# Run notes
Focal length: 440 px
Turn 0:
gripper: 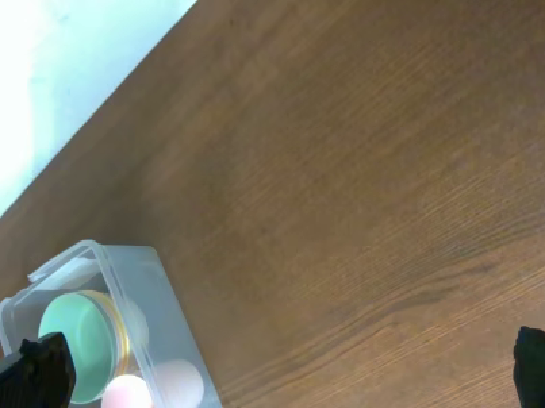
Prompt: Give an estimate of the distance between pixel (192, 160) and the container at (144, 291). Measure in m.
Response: 0.156

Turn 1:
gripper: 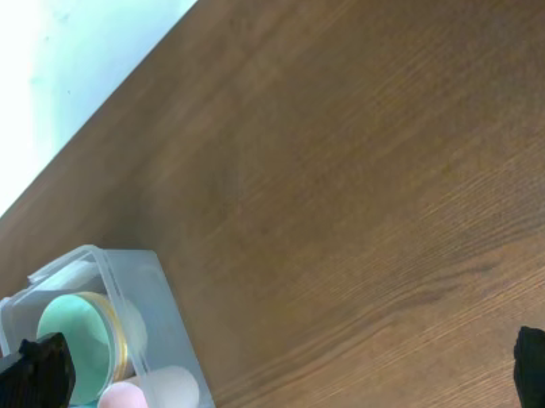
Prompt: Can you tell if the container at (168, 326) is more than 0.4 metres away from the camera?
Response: yes

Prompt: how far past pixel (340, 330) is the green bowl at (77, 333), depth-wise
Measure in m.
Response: 0.073

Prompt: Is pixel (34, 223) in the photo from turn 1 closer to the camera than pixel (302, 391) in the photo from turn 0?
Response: no

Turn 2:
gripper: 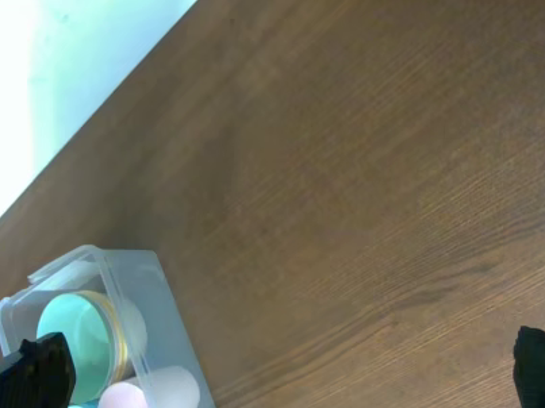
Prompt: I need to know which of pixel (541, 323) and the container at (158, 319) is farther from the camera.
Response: container at (158, 319)

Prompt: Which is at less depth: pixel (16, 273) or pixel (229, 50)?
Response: pixel (229, 50)

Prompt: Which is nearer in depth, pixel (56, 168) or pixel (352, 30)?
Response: pixel (352, 30)

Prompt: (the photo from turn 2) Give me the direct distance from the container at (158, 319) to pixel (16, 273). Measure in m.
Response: 0.311

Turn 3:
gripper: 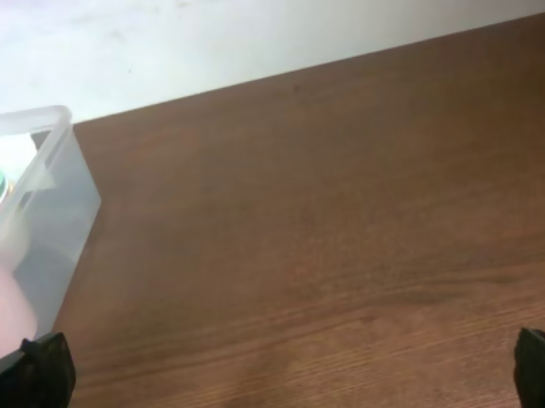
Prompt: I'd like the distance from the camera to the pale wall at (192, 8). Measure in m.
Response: 0.540

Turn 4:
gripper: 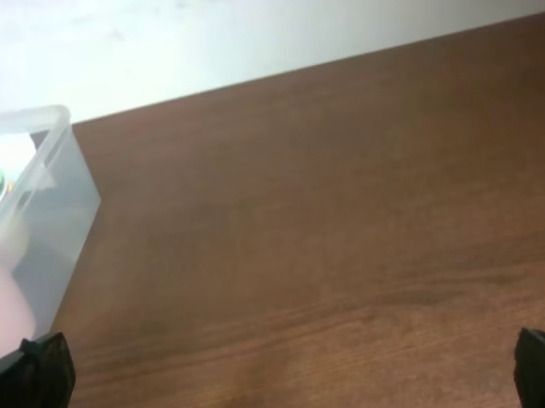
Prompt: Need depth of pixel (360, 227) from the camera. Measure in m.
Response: 0.345

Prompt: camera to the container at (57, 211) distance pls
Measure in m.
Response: 0.347

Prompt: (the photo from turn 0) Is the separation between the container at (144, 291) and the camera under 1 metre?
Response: yes

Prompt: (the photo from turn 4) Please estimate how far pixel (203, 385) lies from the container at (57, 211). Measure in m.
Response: 0.184

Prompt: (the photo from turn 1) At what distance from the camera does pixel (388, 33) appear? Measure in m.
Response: 0.410

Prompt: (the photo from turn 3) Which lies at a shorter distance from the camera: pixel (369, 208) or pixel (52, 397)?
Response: pixel (52, 397)

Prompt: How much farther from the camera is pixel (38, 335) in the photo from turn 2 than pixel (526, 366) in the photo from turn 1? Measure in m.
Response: 0.435

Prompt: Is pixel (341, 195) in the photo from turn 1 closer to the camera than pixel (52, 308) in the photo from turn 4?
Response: no

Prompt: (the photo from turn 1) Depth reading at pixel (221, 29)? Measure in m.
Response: 0.499

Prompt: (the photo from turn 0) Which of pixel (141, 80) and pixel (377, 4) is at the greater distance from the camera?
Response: pixel (141, 80)

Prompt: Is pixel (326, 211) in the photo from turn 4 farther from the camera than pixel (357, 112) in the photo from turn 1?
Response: no

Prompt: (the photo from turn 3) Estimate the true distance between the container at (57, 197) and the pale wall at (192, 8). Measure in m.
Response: 0.314

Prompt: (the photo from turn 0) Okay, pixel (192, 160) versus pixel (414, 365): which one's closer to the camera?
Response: pixel (414, 365)

